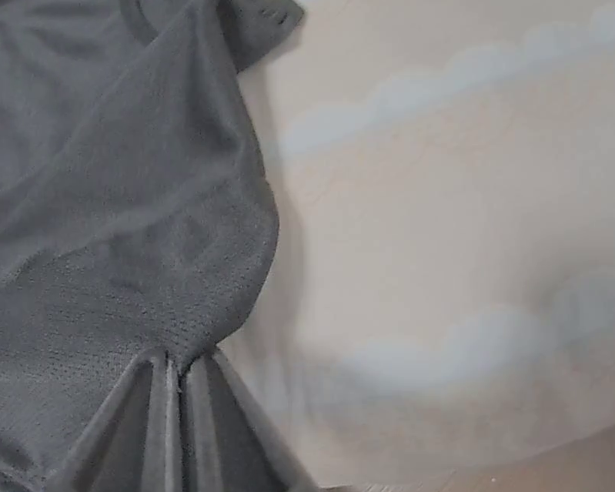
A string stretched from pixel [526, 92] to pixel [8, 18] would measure 14 inches.
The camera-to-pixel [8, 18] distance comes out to 9 inches.
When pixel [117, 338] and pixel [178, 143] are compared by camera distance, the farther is pixel [178, 143].
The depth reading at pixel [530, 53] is 5 inches.
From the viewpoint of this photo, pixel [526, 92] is 5 inches away.
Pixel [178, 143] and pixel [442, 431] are 5 inches apart.
